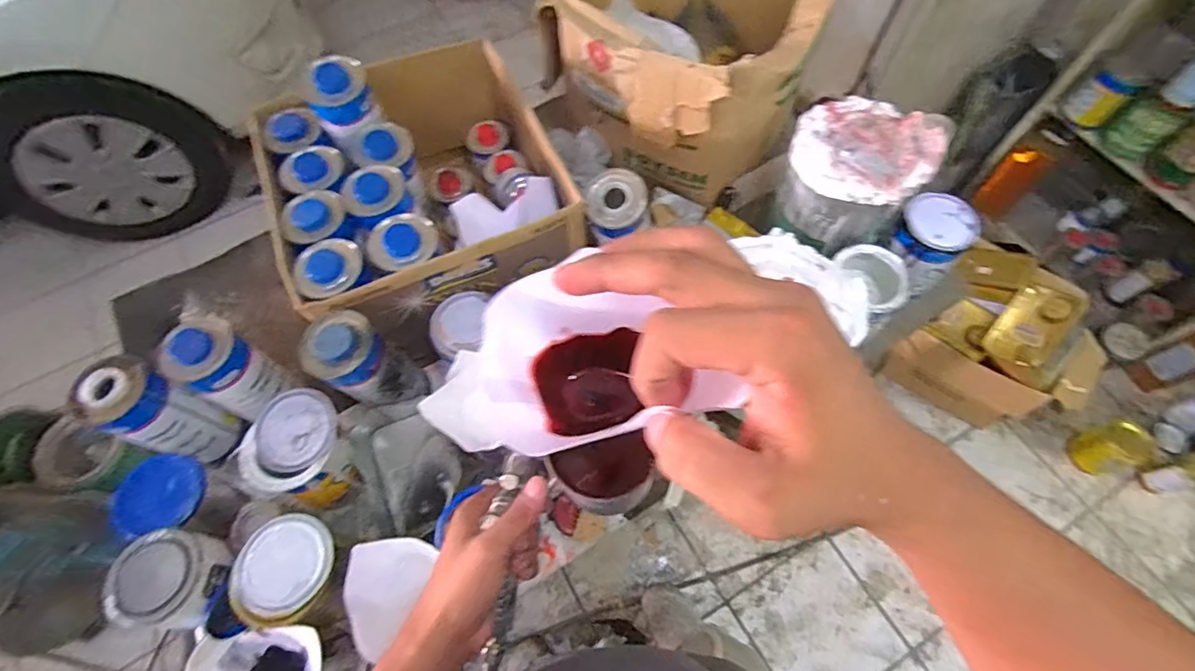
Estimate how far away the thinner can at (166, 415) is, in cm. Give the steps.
Edges: (80, 375), (232, 450)
Actual size ≈ 21.5 cm
Size in pixels = √((232 - 80)² + (450 - 375)²) = 169 px
Focal length ≈ 550 px
Distance from the camera = focal length × actual size / size in pixels = 550 × 21.5 / 169 = 70.0 cm
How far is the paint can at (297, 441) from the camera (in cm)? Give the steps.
Edges: (235, 453), (353, 453)
Actual size ≈ 15.1 cm
Size in pixels = 353 - 235 = 118 px
Distance from the camera = focal length × actual size / size in pixels = 550 × 15.1 / 118 = 70.4 cm
